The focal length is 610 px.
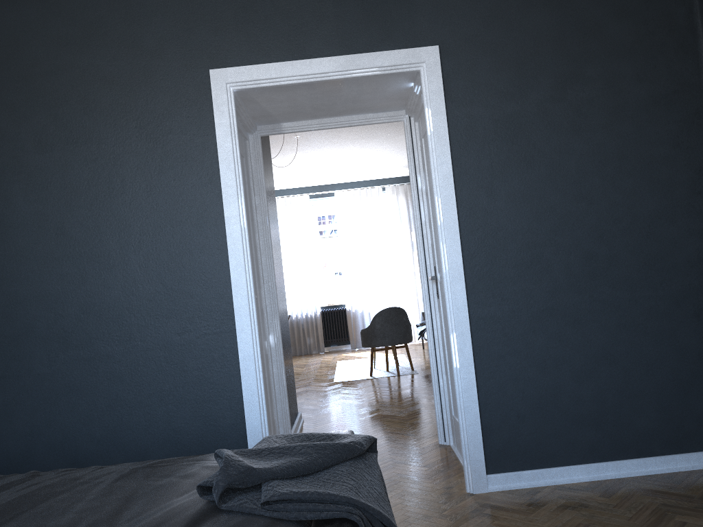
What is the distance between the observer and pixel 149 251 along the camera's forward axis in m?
3.11

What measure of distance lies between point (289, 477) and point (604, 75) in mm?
2626

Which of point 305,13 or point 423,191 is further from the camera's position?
point 423,191

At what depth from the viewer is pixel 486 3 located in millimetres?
3136

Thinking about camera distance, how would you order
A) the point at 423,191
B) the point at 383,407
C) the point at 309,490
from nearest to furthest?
the point at 309,490 → the point at 423,191 → the point at 383,407

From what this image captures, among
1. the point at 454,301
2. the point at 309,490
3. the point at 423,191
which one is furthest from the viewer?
the point at 423,191

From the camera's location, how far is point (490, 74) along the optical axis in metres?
3.13

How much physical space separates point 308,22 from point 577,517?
2687mm

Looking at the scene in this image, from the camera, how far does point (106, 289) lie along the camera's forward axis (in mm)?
3104

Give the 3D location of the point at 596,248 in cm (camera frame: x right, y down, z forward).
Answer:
(125, -13, 311)

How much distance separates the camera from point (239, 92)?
3.35 meters

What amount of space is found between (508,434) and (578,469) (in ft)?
1.28

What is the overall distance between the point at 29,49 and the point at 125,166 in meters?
0.78

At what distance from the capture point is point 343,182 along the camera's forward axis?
1079 cm

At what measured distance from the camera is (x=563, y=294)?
10.2 ft

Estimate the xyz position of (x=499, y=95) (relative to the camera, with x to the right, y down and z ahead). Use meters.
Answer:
(0.76, -0.91, 3.13)

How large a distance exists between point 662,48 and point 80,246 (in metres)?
3.15

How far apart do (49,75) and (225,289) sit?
143cm

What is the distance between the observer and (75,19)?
3134mm

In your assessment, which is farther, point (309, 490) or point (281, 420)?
point (281, 420)

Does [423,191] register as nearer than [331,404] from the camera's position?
Yes

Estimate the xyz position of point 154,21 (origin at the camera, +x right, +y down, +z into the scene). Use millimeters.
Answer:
(-1013, -1296, 3134)

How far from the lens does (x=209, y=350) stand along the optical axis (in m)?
3.10
